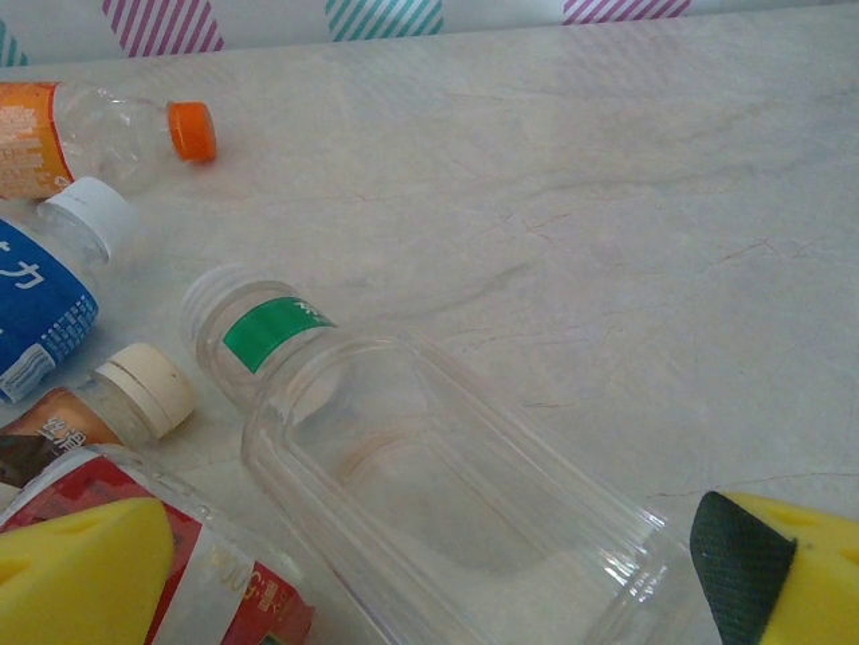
(1) Am I to the right of the brown-labelled bottle @ (81, 423), meaning I should slide left? True or false?
Solution: True
(2) Am I to the right of the orange-capped bottle @ (81, 135), meaning I should slide left? True or false?
Solution: True
(3) Am I to the right of the red-labelled bottle @ (201, 565), meaning I should slide left? True or false?
Solution: True
(4) Am I to the right of the blue-labelled bottle @ (40, 309), meaning I should slide left? True or false?
Solution: True
(5) In the wrist camera image, does the gripper need to move up or down to point straight at the red-labelled bottle @ (201, 565)?
Solution: Down
